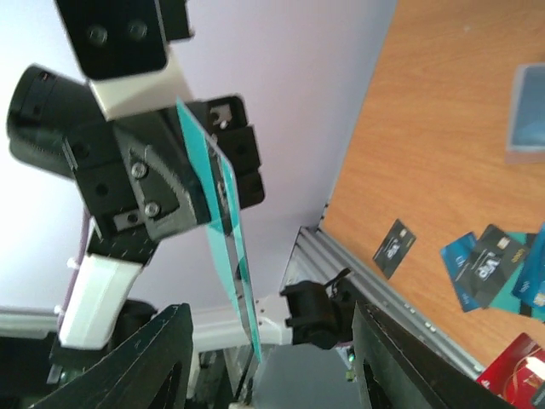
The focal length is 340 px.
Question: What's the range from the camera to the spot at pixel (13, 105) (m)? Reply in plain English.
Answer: The z-distance from the camera to the spot at pixel (13, 105) is 0.213 m.

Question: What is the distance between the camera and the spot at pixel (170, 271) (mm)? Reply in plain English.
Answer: Seen from the camera, the spot at pixel (170, 271) lies at a depth of 744 mm.

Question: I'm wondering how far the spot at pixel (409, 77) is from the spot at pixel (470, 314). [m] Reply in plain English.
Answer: A string stretched from the spot at pixel (470, 314) to the spot at pixel (409, 77) would measure 0.388 m.

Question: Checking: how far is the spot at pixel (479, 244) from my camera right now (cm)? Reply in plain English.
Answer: The spot at pixel (479, 244) sits 39.8 cm from the camera.

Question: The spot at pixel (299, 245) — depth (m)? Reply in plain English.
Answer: Relative to the camera, the spot at pixel (299, 245) sits at a depth of 0.815 m.

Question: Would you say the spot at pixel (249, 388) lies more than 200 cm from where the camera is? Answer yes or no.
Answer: No.

